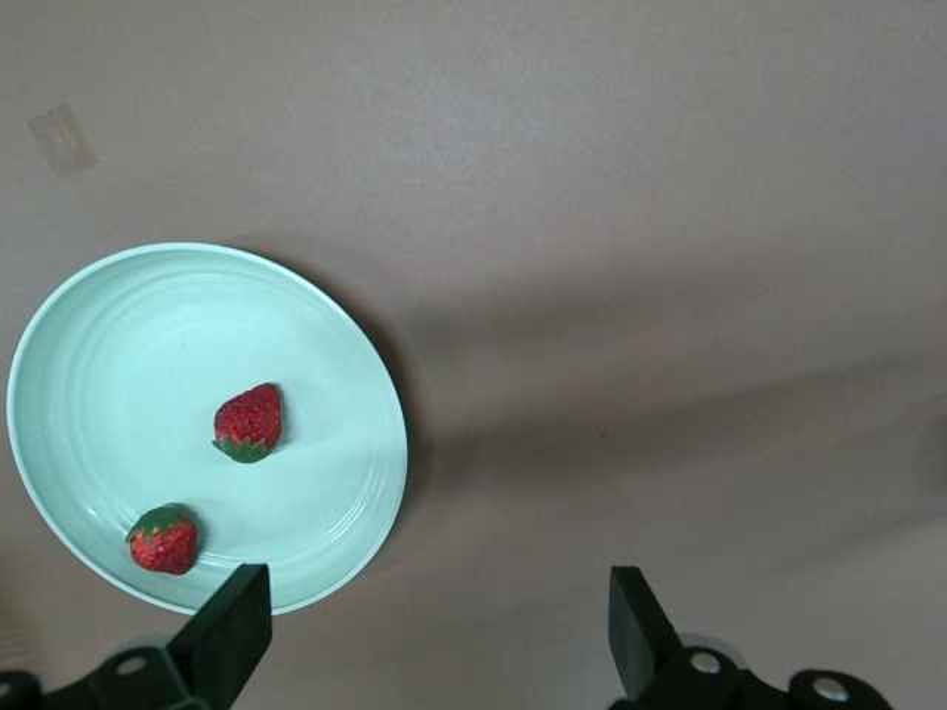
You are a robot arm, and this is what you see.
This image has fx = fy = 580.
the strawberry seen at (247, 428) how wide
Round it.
~0.03m
